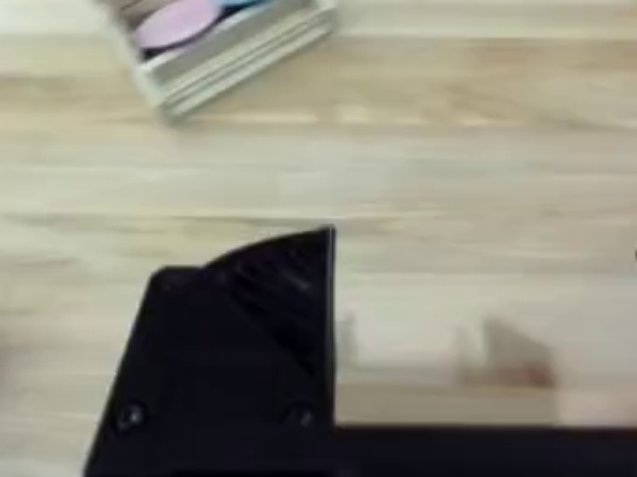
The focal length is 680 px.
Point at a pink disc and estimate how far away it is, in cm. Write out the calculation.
Location: (177, 23)
Edges: (139, 42), (215, 4)
Apparent size = sqrt((215 - 139)^2 + (42 - 4)^2) = 85 px
True size ≈ 7.7 cm
Depth = focal length * true size / apparent size = 680 * 7.7 / 85 = 61.6 cm
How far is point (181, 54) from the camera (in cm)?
61.8
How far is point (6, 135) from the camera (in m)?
0.63
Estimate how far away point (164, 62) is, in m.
0.61
